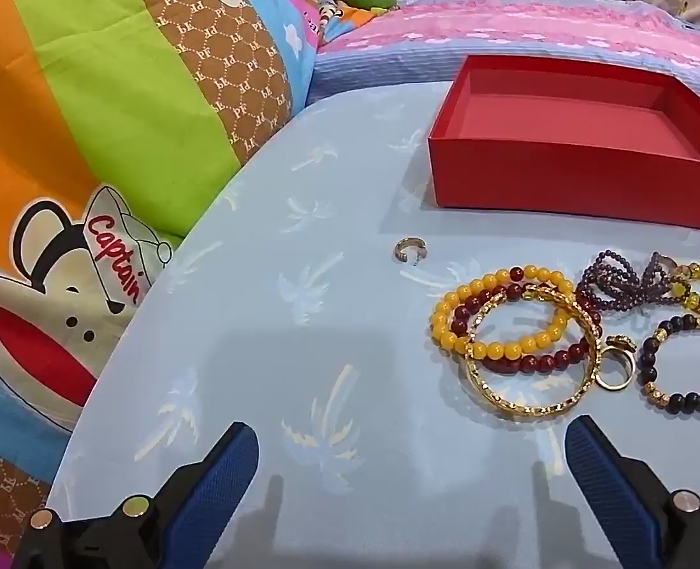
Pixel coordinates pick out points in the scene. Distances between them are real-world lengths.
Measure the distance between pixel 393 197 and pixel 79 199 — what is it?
9.96 inches

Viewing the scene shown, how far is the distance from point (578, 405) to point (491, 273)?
0.09 m

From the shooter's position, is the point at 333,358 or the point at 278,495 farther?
the point at 333,358

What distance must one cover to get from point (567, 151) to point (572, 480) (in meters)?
0.17

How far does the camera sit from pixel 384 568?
0.366 feet

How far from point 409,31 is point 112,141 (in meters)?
0.53

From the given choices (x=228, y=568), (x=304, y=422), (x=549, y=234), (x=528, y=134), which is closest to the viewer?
(x=228, y=568)

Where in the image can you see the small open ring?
(408, 251)

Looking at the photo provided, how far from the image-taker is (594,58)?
396 millimetres

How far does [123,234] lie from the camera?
30.0cm

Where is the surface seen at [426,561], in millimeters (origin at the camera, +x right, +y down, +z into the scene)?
(23, 96, 110)

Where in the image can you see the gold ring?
(614, 363)

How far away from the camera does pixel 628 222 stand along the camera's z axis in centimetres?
19.9

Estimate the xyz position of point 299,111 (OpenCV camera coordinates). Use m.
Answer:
(-0.072, -0.226, 0.480)

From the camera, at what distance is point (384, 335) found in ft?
0.61

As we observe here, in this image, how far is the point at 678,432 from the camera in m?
0.11

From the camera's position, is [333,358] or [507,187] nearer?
[333,358]

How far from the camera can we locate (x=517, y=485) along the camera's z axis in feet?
0.39

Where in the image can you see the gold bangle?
(528, 359)

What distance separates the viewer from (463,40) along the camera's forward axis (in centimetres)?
47.7
